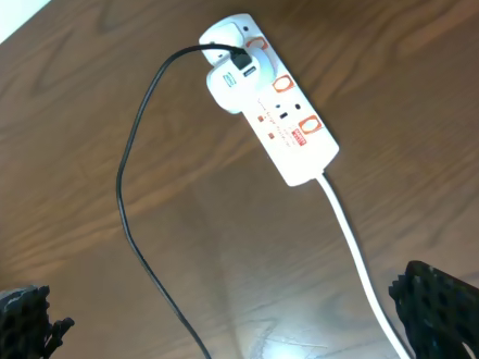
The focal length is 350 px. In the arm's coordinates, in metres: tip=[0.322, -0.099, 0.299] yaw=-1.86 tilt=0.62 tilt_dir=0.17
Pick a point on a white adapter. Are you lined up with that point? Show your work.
White adapter: pixel (254, 89)
Spot straight below the gripper: (296, 237)
Error right in the picture ≈ -0.033 m
Error up in the picture ≈ 0.151 m
Picture right, in the arm's axes = (cos(yaw), sin(yaw)) = (cos(-1.86), sin(-1.86)) = (-0.285, -0.958)
Picture up, in the arm's axes = (-sin(yaw), cos(yaw)) = (0.958, -0.285)
Move = error right * picture right + error up * picture up = -0.033 * (-0.285, -0.958) + 0.151 * (0.958, -0.285) = (0.154, -0.011) m
Target = tip + move = (0.322, -0.099) + (0.154, -0.011) = (0.476, -0.110) m
Distance to move = sqrt(0.154^2 + (-0.011)^2) = 0.154 m
Lined up (within 0.02 m)? 0.154 >= 0.02, so no
